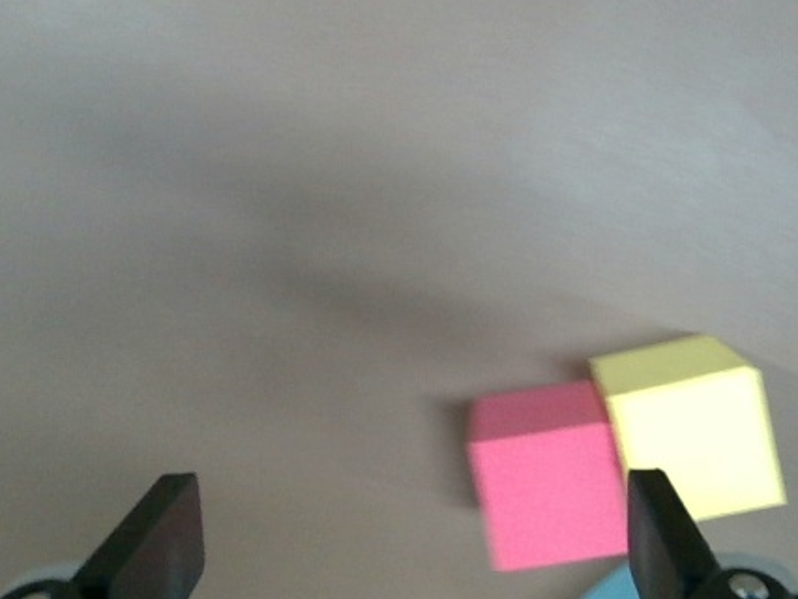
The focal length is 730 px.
The side of the gripper that the pink-red cube at (x=547, y=472) is on is the right.
Lining my fingers up with the yellow cube at (x=690, y=425) takes a sideways move of 0.11m right.
In the pointing direction, the distance still to close between the jaws and the yellow cube at (x=690, y=425) is 0.14m.
